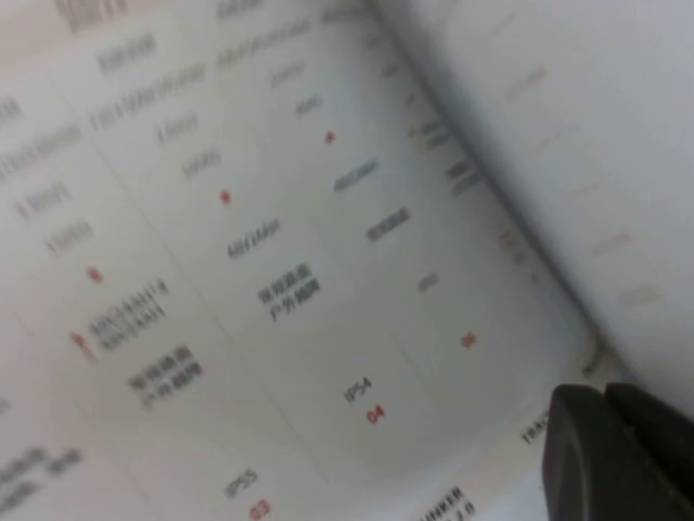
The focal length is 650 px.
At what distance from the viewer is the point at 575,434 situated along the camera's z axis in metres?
0.094

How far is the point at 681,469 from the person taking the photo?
0.284ft

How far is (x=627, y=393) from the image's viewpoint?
10.6 centimetres

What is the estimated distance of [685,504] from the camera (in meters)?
0.076

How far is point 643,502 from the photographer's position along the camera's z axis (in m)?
0.075

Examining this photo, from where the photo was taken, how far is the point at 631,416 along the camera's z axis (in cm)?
9.8

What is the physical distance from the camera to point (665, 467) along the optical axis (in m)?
0.088

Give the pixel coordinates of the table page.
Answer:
[434, 418]
